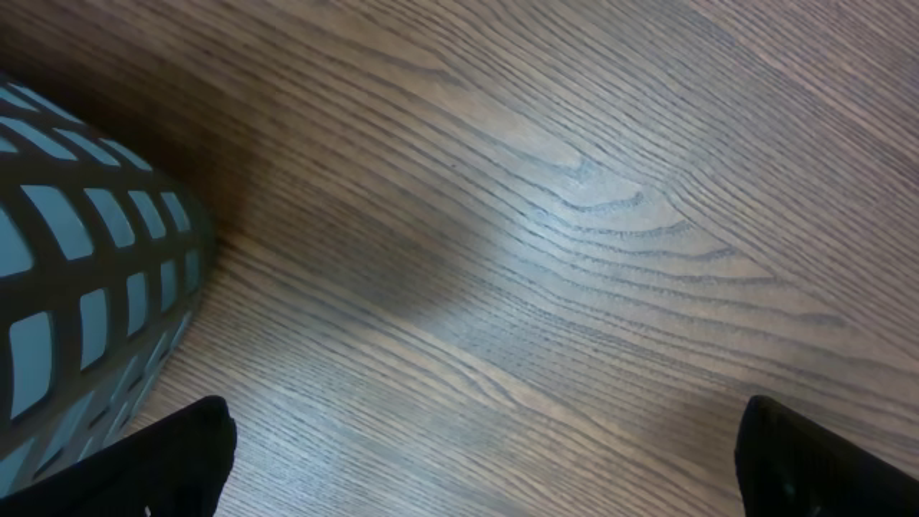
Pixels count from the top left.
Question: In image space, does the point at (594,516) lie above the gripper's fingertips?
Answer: No

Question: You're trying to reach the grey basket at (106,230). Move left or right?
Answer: Left

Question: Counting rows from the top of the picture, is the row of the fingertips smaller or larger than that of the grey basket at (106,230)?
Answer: Larger

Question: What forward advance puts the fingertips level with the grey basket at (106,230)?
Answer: 5.0 cm

